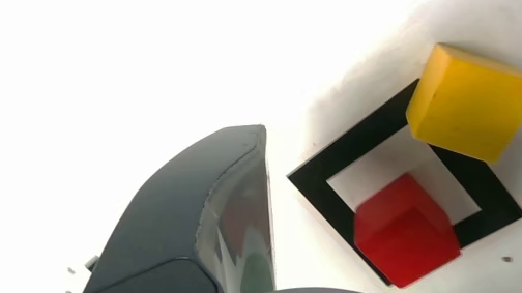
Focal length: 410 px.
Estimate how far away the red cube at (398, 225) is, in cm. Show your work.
True size: about 5.2 cm
Opposite edges: (376, 194), (430, 271)
Apparent size = sqrt((430 - 376)^2 + (271 - 194)^2) = 94 px
Depth = focal length * true size / apparent size = 410 * 5.2 / 94 = 22.7 cm
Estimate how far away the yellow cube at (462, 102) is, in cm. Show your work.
True size: about 5.0 cm
Opposite edges: (418, 86), (520, 123)
Apparent size = sqrt((520 - 418)^2 + (123 - 86)^2) = 109 px
Depth = focal length * true size / apparent size = 410 * 5.0 / 109 = 18.8 cm
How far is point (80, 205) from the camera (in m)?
0.307
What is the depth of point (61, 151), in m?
0.290
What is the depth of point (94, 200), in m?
0.302
